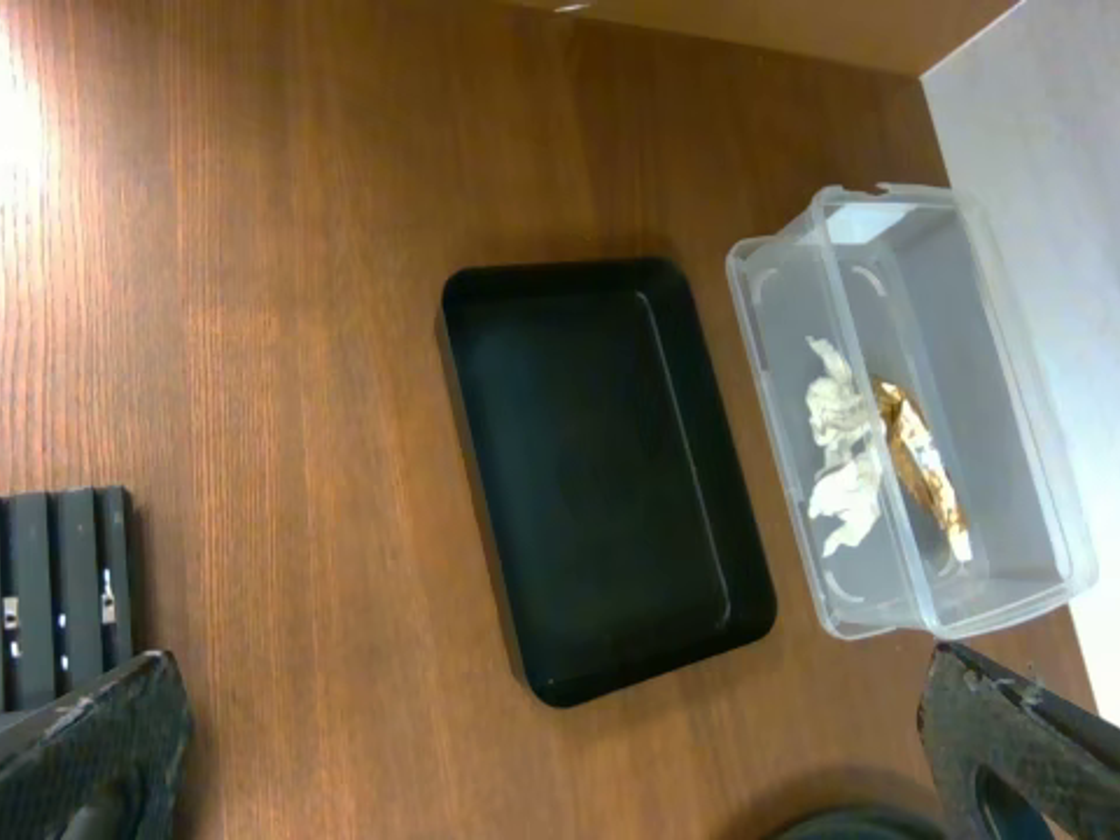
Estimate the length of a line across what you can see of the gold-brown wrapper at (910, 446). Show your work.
True size: about 15.1 cm
Edge pixels: (884, 380), (954, 556)
Apparent size = sqrt((954 - 884)^2 + (556 - 380)^2) = 189 px
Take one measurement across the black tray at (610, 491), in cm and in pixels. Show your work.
True size: about 28.0 cm
Edge pixels: (546, 266), (657, 673)
Apparent size = sqrt((657 - 546)^2 + (673 - 266)^2) = 422 px
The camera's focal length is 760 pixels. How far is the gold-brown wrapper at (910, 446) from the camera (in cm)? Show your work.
Depth = focal length * true size / apparent size = 760 * 15.1 / 189 = 60.7 cm
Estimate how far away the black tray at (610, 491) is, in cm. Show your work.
Depth = focal length * true size / apparent size = 760 * 28.0 / 422 = 50.4 cm
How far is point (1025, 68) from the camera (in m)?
0.689
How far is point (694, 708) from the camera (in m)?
0.504
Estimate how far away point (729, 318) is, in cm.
59.7
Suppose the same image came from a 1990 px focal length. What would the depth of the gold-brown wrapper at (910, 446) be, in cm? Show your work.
Depth = focal length * true size / apparent size = 1990 * 15.1 / 189 = 159.0 cm
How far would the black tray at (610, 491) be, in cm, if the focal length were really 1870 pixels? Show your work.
Depth = focal length * true size / apparent size = 1870 * 28.0 / 422 = 124.1 cm
